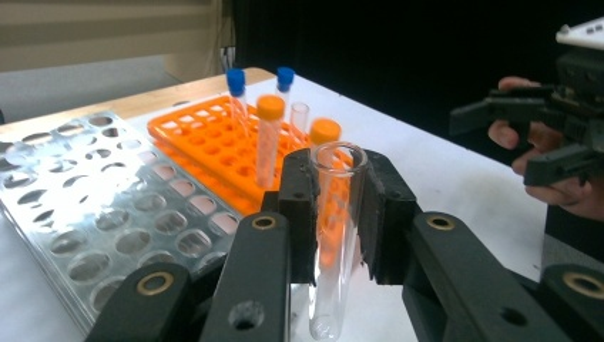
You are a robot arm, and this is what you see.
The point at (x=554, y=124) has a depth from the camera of 269 mm.
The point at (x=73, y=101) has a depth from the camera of 1648 mm.
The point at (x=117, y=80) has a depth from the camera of 1945 mm.
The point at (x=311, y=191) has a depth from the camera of 85 mm.
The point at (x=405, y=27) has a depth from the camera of 1048 mm.
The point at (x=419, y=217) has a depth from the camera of 75 mm.
